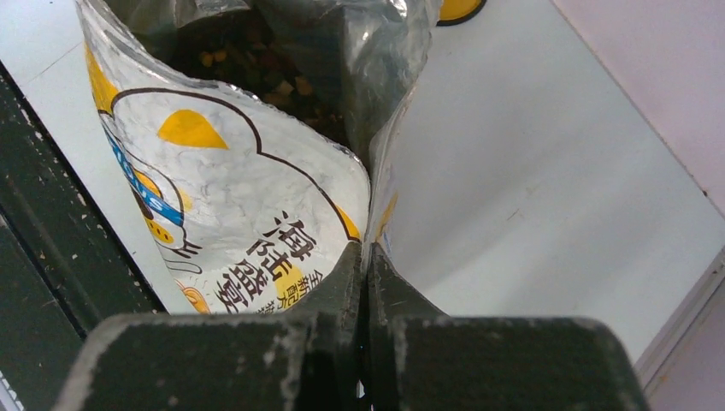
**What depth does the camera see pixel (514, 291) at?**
Around 451 mm.

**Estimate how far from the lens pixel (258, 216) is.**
Around 158 mm.

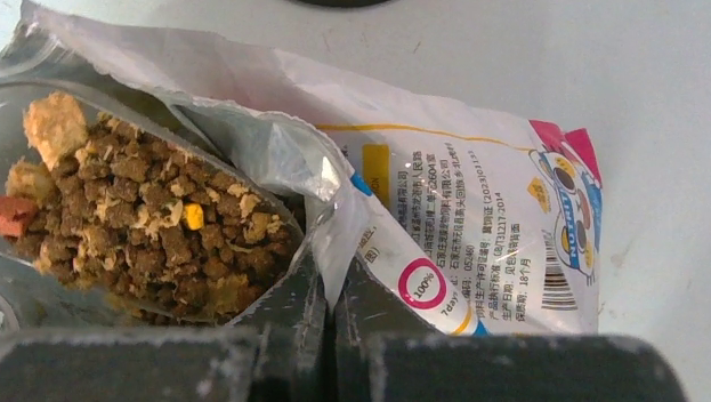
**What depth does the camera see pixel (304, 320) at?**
Around 84 mm.

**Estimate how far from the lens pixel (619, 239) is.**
Around 383 mm.

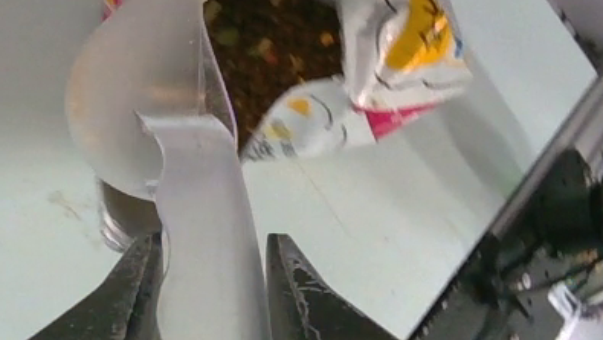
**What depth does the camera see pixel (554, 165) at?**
Around 720 mm.

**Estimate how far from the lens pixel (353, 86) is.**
Around 340 mm.

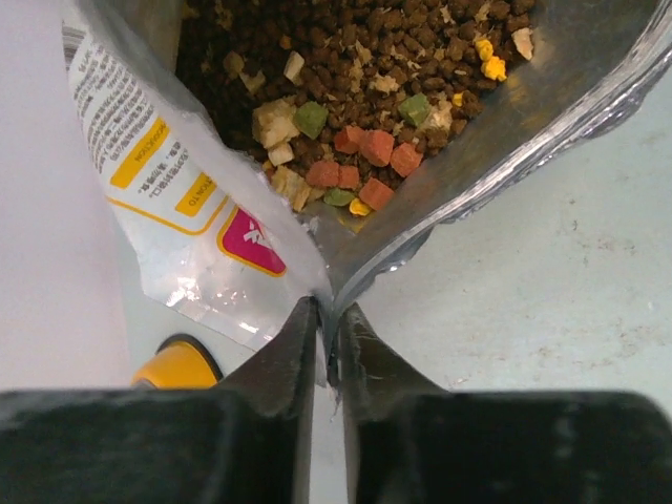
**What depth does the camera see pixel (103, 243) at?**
Around 644 mm.

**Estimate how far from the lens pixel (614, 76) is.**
Around 123 mm.

